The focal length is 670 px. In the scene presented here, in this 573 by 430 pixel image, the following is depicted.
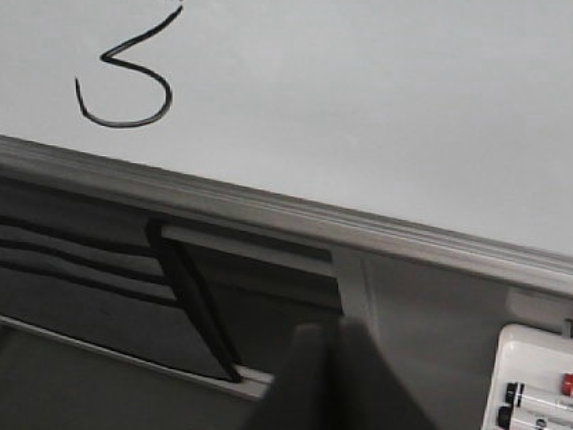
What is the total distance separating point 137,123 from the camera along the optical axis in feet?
1.20

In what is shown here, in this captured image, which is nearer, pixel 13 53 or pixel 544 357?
pixel 13 53

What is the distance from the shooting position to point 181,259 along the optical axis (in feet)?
1.74

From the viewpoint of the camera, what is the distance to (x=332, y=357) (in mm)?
100

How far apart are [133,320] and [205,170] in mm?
330

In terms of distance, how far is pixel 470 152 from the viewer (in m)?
0.30

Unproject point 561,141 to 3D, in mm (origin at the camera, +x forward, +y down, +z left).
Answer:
(283, -31, -118)

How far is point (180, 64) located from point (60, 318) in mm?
471

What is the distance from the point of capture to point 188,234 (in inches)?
19.31

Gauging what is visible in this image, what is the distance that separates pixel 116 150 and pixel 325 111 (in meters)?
0.13

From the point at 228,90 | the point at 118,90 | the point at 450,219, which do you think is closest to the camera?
the point at 450,219

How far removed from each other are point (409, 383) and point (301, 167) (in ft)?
0.98

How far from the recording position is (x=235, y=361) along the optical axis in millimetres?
684

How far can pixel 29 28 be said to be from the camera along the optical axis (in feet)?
1.22

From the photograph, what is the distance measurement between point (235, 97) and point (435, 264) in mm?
128

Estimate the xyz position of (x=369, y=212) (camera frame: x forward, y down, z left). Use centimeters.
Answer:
(33.0, -0.1, -4.1)

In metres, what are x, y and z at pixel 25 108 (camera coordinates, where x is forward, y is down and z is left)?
(0.392, -0.060, 0.146)

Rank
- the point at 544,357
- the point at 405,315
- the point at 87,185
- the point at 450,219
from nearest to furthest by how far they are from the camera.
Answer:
the point at 450,219, the point at 87,185, the point at 544,357, the point at 405,315

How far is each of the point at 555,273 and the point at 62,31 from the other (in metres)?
0.28

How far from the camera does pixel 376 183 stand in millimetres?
324

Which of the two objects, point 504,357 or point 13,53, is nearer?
point 13,53

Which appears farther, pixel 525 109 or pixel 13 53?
pixel 13 53

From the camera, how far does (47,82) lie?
14.96 inches
